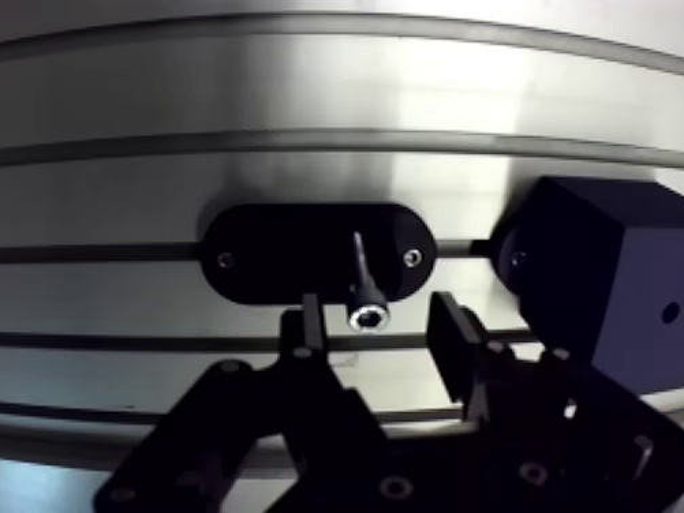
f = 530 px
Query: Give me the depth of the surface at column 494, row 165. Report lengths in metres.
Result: Measured from the camera, the surface at column 494, row 165 is 0.230 m away.
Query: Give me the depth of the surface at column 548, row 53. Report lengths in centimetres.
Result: The distance from the camera to the surface at column 548, row 53 is 21.2 cm.
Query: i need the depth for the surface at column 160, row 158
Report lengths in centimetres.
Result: In camera coordinates, the surface at column 160, row 158 has a depth of 21.3 cm.
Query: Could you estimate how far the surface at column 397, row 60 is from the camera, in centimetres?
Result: The camera sees the surface at column 397, row 60 at a depth of 20.8 cm.
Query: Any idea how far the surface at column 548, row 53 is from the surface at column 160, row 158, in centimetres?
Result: The segment joining the surface at column 548, row 53 and the surface at column 160, row 158 has a length of 17.9 cm.
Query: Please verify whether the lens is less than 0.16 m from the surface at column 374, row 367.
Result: nope
